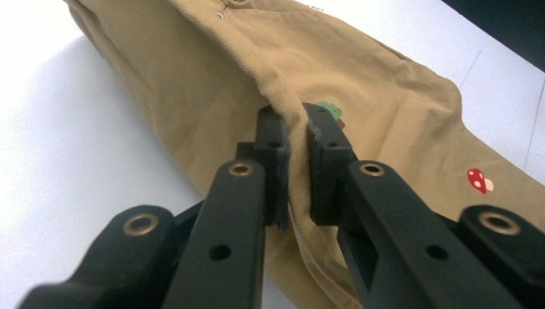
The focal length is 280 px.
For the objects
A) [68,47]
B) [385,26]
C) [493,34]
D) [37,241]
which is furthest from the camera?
[493,34]

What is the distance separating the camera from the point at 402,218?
0.202ft

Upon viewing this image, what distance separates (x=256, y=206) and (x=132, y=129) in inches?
5.72

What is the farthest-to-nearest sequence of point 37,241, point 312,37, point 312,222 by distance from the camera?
point 312,37 → point 37,241 → point 312,222

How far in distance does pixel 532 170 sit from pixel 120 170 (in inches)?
14.66

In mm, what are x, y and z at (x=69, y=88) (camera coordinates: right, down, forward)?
(-130, -43, 180)

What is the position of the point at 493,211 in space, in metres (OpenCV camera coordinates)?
(0.052, 0.013, 0.066)

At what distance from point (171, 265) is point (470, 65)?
1.363 feet

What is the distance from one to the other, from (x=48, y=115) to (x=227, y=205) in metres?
0.164

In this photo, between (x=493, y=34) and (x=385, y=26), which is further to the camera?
(x=493, y=34)

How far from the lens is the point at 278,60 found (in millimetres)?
243

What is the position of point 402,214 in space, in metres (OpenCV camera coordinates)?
(0.029, 0.013, 0.063)

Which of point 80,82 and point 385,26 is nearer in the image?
point 80,82

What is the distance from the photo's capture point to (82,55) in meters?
0.195

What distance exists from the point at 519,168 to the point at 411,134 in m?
0.140

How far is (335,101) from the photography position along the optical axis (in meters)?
0.237

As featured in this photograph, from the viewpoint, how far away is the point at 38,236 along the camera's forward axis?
138 millimetres

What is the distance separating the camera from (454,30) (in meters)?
0.386

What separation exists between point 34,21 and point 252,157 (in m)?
0.211

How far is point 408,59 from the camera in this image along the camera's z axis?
269mm

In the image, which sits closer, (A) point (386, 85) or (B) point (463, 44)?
(A) point (386, 85)

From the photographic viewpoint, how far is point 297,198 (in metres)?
0.096

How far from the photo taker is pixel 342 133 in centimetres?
9.6
